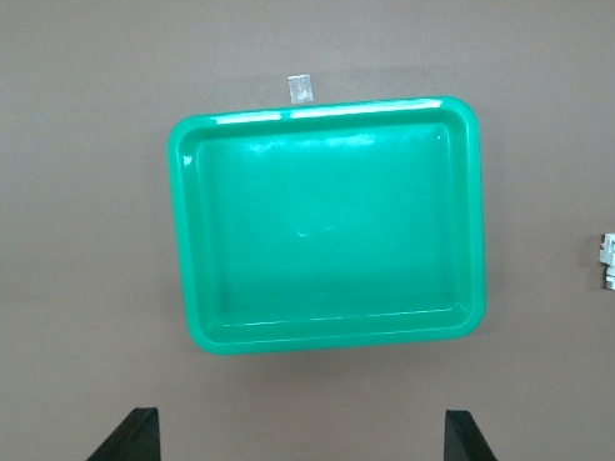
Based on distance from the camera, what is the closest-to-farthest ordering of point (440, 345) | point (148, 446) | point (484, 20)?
point (148, 446) → point (484, 20) → point (440, 345)

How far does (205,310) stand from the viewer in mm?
554

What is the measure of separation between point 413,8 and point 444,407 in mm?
459

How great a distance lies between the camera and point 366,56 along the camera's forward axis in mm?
527

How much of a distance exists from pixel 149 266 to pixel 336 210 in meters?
0.226

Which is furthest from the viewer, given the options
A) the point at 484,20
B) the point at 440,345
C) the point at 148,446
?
the point at 440,345

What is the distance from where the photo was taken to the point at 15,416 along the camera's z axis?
1.974ft

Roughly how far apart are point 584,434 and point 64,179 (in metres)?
0.684

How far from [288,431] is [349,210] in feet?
0.912

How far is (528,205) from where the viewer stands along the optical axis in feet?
1.756

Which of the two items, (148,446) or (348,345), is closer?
(148,446)

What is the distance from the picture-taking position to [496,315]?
55.2 centimetres

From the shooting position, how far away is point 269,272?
0.561 metres

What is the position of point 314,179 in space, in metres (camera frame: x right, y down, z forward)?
(0.008, -0.057, 0.545)

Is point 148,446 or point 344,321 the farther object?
point 344,321

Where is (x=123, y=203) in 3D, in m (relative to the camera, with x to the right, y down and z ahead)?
(-0.209, -0.031, 0.562)

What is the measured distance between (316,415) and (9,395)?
0.373m

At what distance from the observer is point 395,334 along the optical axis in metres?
0.534

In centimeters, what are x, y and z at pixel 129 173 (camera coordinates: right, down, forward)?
(-20.0, -6.5, 55.8)

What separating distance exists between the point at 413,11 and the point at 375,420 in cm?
47.0

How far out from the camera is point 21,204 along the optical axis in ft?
1.867

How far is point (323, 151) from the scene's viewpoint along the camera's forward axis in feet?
1.776

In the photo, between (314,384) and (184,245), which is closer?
(184,245)
